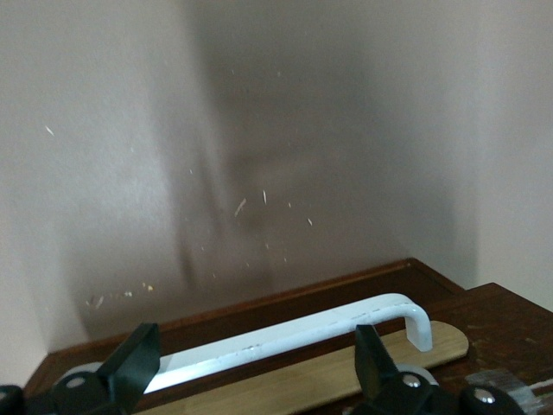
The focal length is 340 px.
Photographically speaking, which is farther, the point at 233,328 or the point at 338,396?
the point at 233,328

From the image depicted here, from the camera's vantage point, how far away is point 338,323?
0.537ft

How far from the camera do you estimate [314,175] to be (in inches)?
11.59

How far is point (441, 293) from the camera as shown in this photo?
0.281 meters

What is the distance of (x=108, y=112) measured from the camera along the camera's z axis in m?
0.248

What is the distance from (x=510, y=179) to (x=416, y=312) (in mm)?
242

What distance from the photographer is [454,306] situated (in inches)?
9.74

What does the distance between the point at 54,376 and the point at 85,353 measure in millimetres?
26

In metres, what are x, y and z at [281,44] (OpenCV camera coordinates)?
(0.002, -0.131, 0.263)

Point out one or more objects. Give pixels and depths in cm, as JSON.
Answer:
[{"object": "white handle", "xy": [294, 338], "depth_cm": 15.7}]

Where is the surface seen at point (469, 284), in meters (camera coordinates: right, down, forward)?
(0.207, 0.079, 0.361)

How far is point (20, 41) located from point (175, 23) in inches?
4.09

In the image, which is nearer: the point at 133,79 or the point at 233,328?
the point at 133,79

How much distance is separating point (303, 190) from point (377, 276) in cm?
11.2

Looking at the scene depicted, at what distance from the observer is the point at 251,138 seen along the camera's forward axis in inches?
10.83

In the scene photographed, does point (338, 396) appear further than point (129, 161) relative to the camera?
No

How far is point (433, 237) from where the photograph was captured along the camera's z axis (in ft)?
1.106

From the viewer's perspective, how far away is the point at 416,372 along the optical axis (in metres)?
0.186
